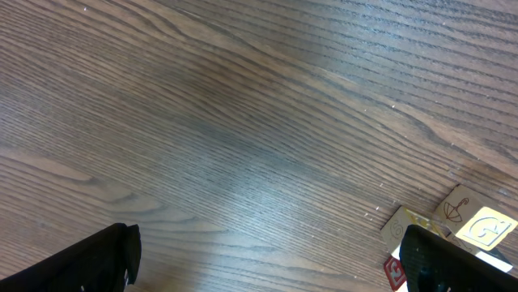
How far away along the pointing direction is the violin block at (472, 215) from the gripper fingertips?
7.4 centimeters
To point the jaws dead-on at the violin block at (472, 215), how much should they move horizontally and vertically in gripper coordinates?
15.1 centimeters to the right, 5.3 centimeters down
